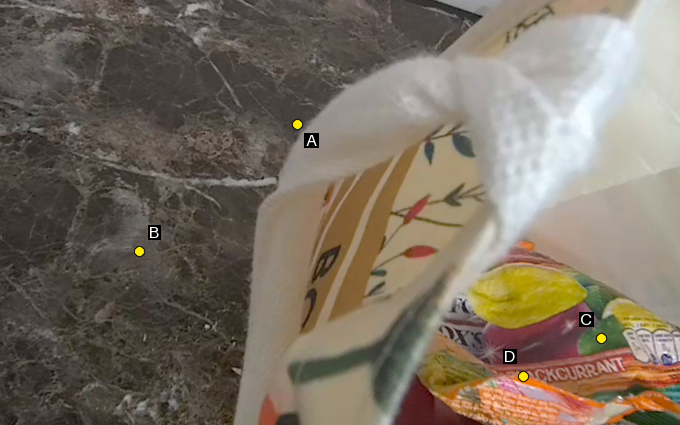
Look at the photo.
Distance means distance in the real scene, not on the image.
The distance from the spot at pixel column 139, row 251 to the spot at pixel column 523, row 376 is 21.3 cm.
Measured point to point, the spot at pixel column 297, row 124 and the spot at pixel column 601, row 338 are 23.6 cm apart.
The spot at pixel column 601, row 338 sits 23.0 cm from the camera.
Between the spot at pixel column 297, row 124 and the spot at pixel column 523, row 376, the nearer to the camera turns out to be the spot at pixel column 523, row 376.
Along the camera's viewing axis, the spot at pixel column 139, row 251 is 32.3 cm out.
